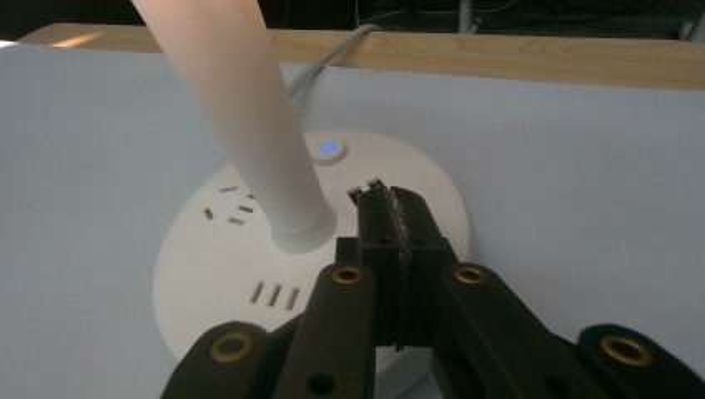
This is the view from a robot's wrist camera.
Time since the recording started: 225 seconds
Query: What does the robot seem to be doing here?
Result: The gripper seems to be reaching toward the round white base with slots in it.
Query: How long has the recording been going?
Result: 225 seconds
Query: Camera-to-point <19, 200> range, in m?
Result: 0.226 m.
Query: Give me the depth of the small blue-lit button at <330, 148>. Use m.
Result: 0.157 m.
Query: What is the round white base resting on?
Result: A pale blue-grey tabletop covering
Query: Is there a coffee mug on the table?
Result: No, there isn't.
